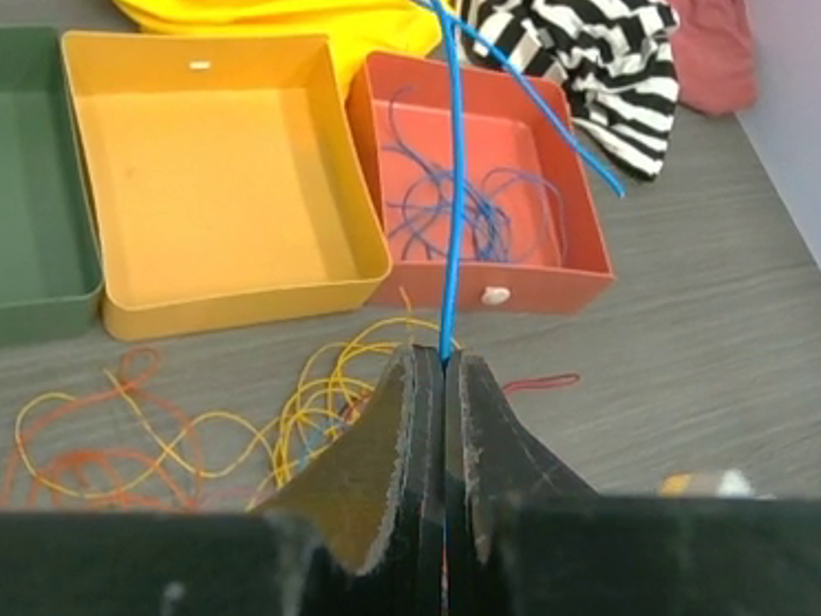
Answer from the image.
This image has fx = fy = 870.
Operator: With the gripper camera view in mind, would the square orange-yellow plastic bin at (235, 215) be wider than 0.09 m?
Robot: yes
Operator: The black-and-white striped cloth at (555, 5) stays where it is. Does the square orange-yellow plastic bin at (235, 215) need to be moved left or right to reach it?
Robot: right
Operator: Starting from the black-and-white striped cloth at (555, 5), which way in the image do you go to reach the square orange-yellow plastic bin at (235, 215): up or down?
Robot: down
